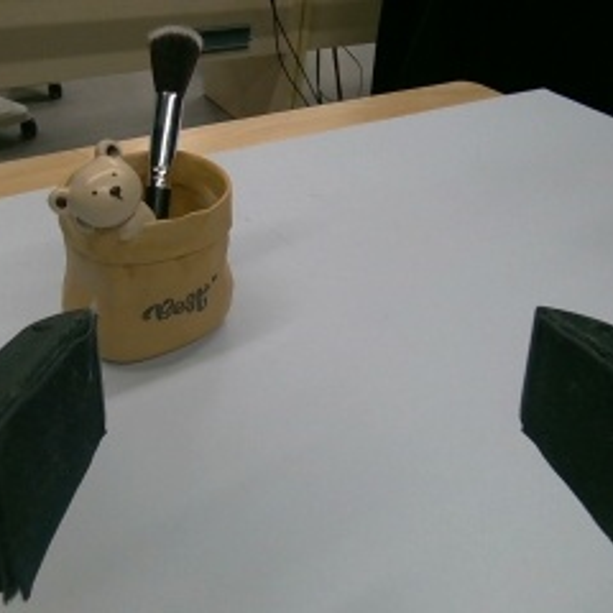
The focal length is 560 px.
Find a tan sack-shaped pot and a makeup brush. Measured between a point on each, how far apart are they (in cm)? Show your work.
Tan sack-shaped pot: at (149, 274), depth ~ 23.8 cm
Makeup brush: at (174, 39), depth ~ 25.9 cm
Gap in the image plane ~ 11.2 cm
Depth gap = 25.9 - 23.8 = 2.1 cm
Straight-line distance = sqrt(gap in the image plane**2 + depth gap**2) = sqrt(11.2**2 + 2.1**2) = 11.4 cm
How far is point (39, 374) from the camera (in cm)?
7.7
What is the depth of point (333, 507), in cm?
21.8
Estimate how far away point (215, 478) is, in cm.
22.5
